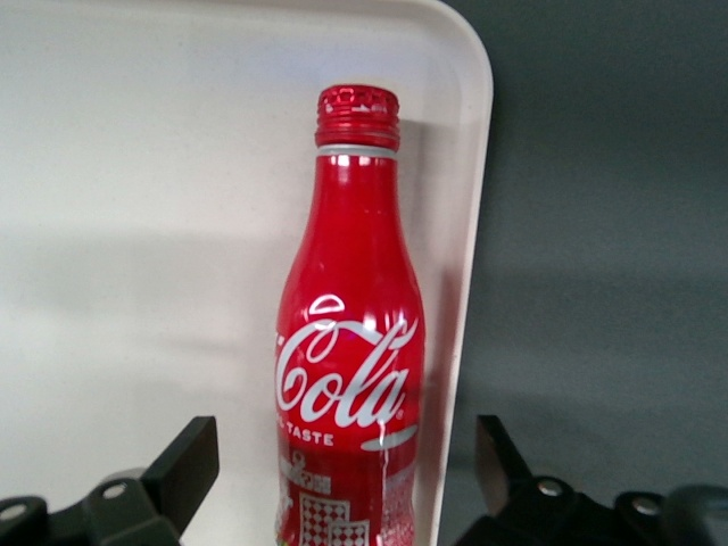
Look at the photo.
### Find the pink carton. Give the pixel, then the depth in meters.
Not found.

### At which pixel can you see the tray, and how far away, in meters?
(148, 172), 0.181 m

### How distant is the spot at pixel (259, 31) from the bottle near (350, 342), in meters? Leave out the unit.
0.129

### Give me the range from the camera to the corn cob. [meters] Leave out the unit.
No corn cob in view.

